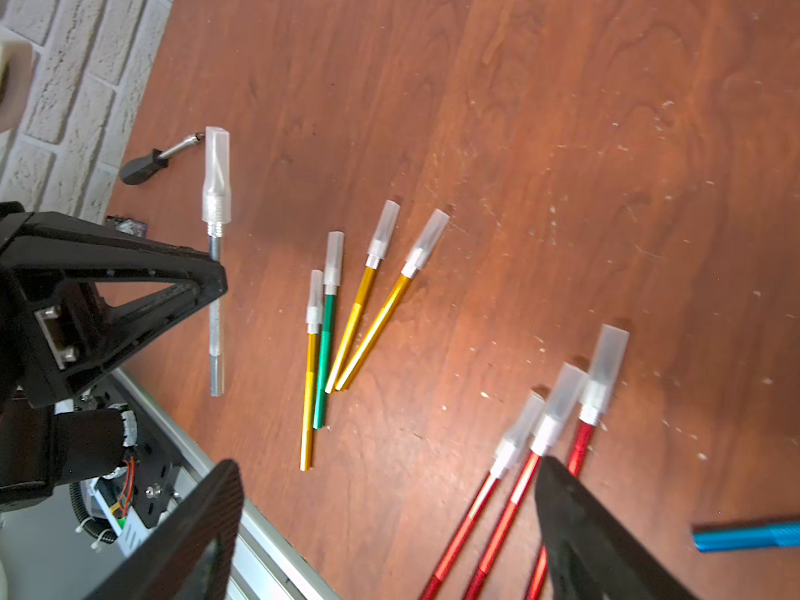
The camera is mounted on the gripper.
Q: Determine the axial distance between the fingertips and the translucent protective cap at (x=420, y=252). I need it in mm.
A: 170
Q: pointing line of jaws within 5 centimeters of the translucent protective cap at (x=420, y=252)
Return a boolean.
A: True
